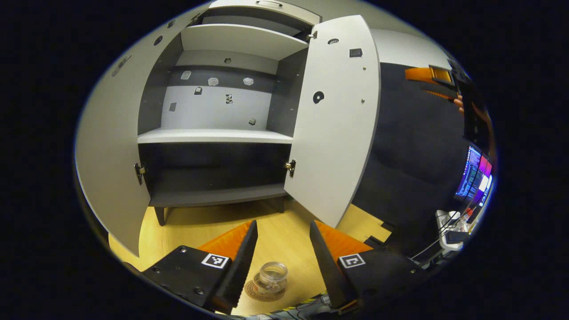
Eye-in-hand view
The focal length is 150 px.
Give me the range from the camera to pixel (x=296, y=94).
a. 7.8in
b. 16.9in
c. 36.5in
b
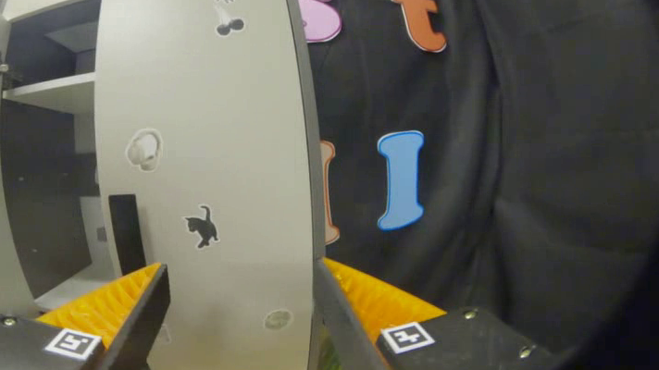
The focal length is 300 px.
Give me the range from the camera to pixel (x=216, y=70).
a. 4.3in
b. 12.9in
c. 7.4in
b
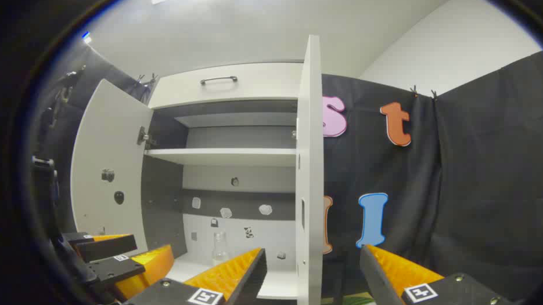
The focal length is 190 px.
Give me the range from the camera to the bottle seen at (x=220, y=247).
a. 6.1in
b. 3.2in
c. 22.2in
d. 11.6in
c
